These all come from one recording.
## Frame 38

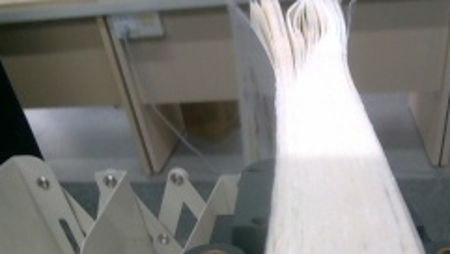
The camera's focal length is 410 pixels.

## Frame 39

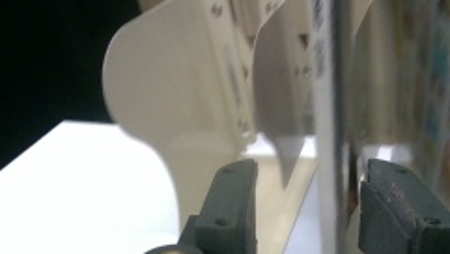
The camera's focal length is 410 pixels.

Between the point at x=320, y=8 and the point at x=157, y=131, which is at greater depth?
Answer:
point at x=157, y=131
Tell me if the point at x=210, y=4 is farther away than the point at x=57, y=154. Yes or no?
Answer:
no
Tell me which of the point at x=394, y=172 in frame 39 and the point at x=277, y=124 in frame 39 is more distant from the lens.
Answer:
point at x=277, y=124 in frame 39
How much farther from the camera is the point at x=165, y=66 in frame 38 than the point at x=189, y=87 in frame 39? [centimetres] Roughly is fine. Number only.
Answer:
118
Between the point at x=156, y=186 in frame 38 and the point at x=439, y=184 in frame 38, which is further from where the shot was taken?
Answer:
point at x=156, y=186 in frame 38
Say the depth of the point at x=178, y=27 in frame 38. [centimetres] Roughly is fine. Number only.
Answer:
144
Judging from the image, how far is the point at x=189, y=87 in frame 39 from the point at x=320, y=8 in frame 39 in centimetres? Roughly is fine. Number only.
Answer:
23
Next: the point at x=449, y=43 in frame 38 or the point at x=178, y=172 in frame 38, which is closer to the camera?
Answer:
point at x=178, y=172 in frame 38
